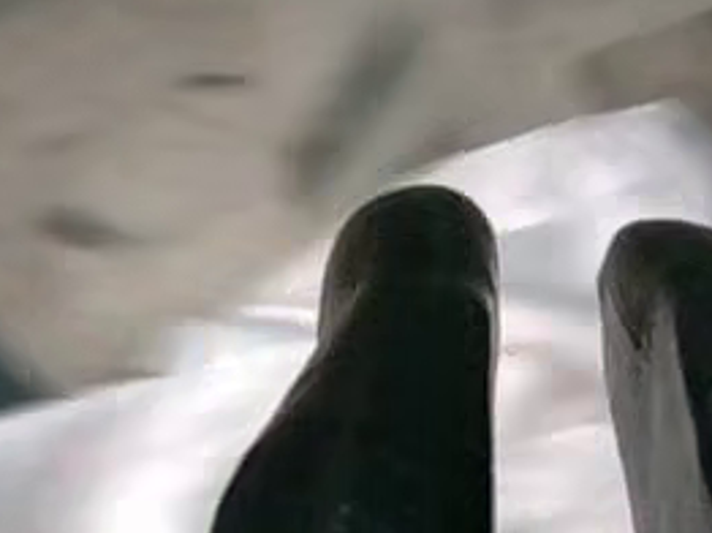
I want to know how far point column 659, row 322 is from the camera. Approximately 7.7 centimetres.
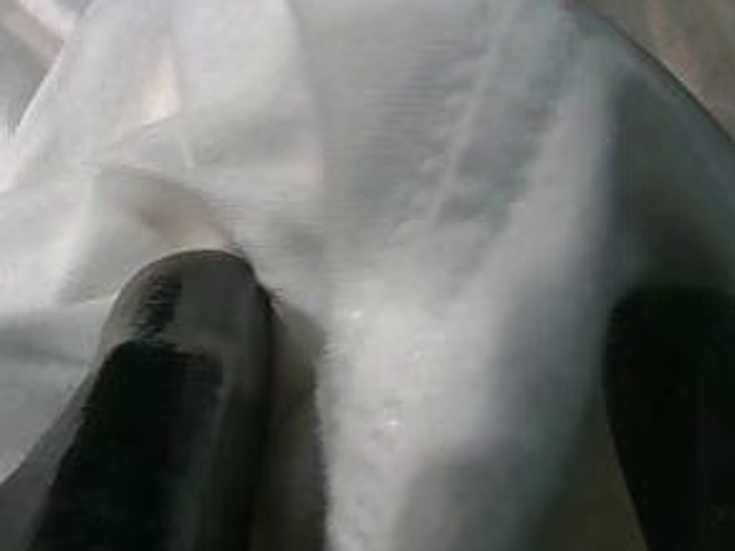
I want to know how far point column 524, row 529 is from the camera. Approximately 7.4 centimetres.
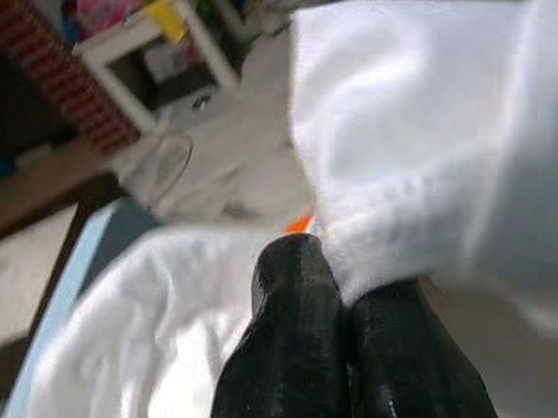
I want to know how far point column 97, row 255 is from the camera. Approximately 35.7 centimetres.
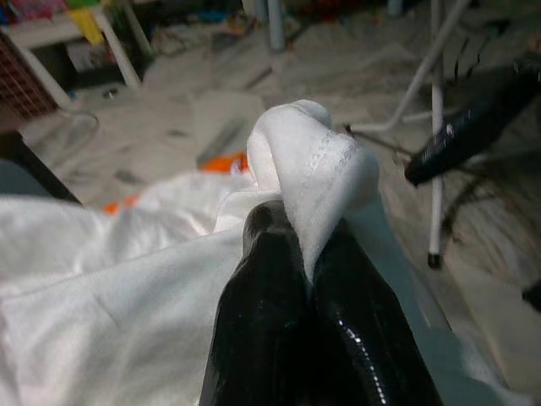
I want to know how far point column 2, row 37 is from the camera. Approximately 136.5 centimetres.
